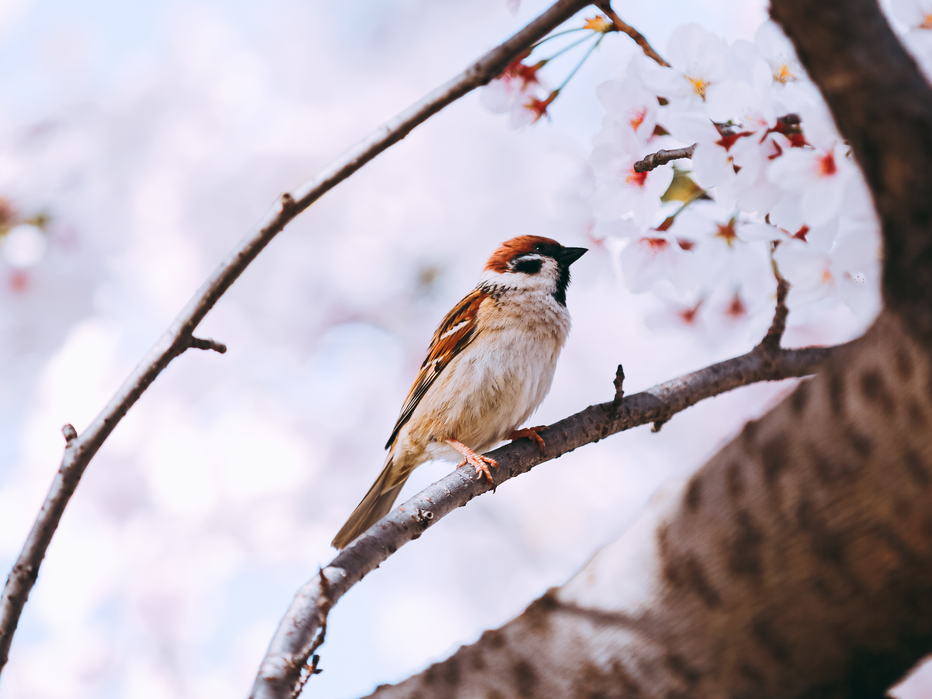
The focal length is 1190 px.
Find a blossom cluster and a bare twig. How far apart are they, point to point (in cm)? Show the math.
Blossom cluster: at (734, 185), depth: about 44.7 cm
Bare twig: at (223, 283), depth: about 45.2 cm
Offset in the image plane: about 19.6 cm
Depth offset = 45.2 - 44.7 = 0.5 cm
Total distance = sqrt(offset in the image plane^2 + depth offset^2) = sqrt(19.6^2 + 0.5^2) = 19.6 cm
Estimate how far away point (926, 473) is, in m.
0.315
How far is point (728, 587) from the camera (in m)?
0.337
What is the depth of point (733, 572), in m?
0.336
